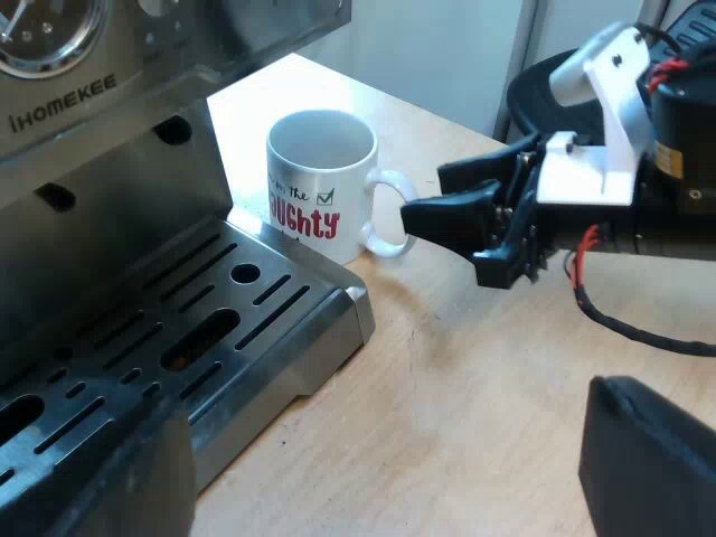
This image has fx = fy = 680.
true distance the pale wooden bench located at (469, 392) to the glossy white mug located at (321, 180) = 0.173 m
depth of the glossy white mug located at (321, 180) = 0.459 m
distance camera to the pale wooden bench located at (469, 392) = 0.451 m
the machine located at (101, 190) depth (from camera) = 0.379 m
